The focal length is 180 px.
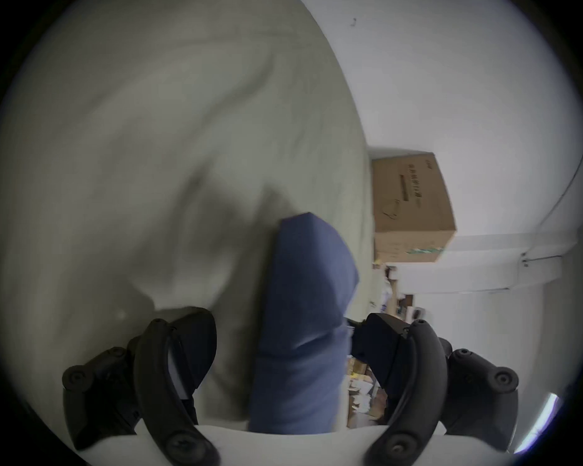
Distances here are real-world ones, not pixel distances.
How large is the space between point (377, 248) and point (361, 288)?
2.142 ft

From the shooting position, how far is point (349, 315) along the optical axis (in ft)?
1.309

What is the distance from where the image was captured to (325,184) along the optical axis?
230 mm

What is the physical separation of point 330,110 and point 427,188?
0.934m

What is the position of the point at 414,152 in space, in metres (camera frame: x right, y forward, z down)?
(0.857, 0.967, -0.562)

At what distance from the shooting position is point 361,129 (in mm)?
757

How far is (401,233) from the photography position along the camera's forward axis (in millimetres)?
835

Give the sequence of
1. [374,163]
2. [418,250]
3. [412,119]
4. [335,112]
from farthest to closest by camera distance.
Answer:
[374,163], [418,250], [412,119], [335,112]

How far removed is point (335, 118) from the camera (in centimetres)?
30.3

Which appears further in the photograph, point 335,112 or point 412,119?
point 412,119

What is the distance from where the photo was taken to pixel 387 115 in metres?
0.793

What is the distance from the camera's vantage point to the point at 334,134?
0.936 feet

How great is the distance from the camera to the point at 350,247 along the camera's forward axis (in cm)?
35.7

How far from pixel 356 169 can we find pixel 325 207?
311mm

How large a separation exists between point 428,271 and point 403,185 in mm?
2430

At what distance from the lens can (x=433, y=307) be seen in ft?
7.502

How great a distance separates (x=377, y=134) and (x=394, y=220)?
0.570 meters

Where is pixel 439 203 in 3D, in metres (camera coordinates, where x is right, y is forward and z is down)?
(0.837, 0.773, -0.168)

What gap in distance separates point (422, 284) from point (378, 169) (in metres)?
2.517

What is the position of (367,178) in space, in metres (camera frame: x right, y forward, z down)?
(0.336, 0.722, -0.241)

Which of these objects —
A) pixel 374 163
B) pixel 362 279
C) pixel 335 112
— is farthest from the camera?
pixel 374 163

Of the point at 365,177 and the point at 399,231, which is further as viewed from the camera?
the point at 399,231

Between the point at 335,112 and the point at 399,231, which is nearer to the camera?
the point at 335,112
